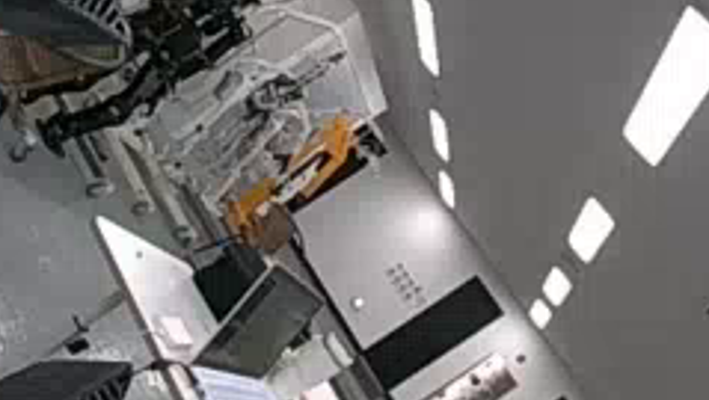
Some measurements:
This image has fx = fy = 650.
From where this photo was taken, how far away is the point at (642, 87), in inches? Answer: Roughly 132.2in from the viewpoint.
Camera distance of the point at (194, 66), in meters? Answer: 3.415m.
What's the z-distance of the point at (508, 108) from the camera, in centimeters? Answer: About 522.4cm.
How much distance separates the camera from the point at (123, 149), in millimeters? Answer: Somewhere near 4311mm.
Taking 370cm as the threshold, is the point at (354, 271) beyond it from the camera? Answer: yes
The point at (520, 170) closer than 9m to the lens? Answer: yes
